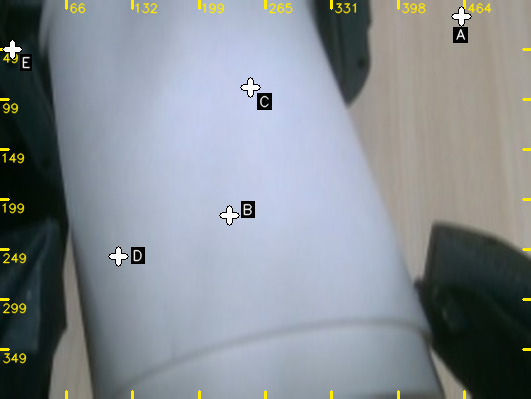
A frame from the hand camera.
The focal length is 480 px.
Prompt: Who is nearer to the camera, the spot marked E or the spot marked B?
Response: the spot marked B

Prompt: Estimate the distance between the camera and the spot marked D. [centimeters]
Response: 7.6 cm

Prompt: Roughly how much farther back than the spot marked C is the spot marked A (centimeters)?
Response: 17.0 cm

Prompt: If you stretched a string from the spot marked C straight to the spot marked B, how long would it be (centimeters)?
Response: 2.3 cm

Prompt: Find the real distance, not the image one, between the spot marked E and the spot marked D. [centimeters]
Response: 7.7 cm

